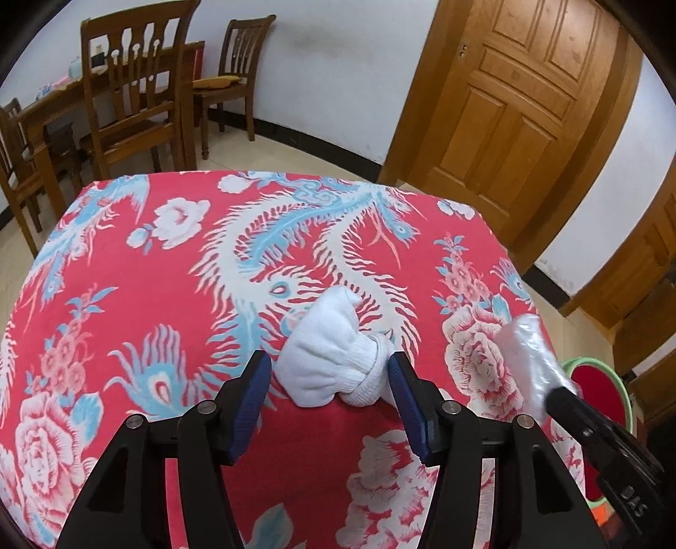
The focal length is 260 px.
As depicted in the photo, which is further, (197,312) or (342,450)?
(197,312)

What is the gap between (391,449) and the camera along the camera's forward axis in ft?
0.430

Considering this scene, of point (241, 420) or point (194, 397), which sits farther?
point (194, 397)

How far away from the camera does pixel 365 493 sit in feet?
0.369

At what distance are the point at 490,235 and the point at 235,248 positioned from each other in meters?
0.316

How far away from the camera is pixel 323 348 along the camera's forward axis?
0.405 feet

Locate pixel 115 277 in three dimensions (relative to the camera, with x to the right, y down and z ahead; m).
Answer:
(-0.175, -0.009, 0.158)

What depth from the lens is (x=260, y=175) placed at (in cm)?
27.4

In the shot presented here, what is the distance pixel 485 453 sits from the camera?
0.060m

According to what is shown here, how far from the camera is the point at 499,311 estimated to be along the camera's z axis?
0.220 metres

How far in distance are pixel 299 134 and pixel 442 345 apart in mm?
1639

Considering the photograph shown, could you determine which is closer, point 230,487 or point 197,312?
point 230,487

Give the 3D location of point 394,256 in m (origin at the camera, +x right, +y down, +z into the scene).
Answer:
(0.057, -0.030, 0.232)

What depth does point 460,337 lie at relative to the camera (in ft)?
0.630

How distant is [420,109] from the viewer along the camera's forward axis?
1001mm

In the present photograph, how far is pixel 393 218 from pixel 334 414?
0.208 m

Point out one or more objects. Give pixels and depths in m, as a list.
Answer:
- red tablecloth [177,329]: 0.149 m
- bag [528,359]: 0.120 m

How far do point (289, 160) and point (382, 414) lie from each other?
5.072 feet
